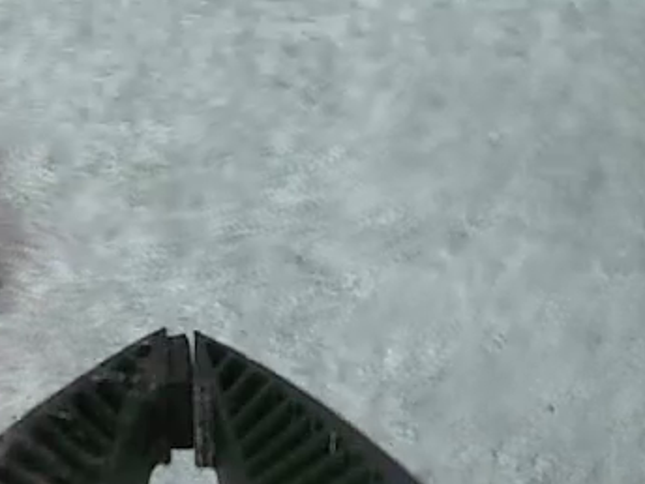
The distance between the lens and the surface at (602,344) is 29.0 centimeters.
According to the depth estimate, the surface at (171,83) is 27.2 centimeters from the camera.
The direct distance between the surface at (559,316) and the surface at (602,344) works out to 1.7 centimeters.
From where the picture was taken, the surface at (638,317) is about 29.0 centimeters away.
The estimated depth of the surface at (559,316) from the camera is 28.8 centimeters.
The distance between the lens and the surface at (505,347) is 28.8 centimeters.
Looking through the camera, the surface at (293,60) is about 27.5 centimeters away.
